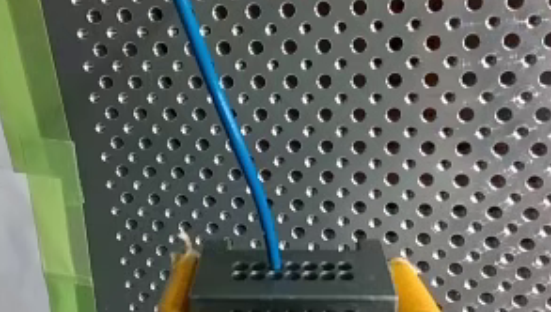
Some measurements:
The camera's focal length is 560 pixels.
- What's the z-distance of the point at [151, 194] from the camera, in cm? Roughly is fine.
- Approximately 39 cm
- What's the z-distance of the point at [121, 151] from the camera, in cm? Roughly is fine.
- Approximately 38 cm
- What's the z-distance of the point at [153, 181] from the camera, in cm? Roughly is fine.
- Approximately 38 cm
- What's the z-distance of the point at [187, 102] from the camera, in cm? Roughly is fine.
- Approximately 36 cm
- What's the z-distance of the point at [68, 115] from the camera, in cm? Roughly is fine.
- Approximately 38 cm
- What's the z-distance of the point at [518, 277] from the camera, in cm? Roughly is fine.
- Approximately 35 cm
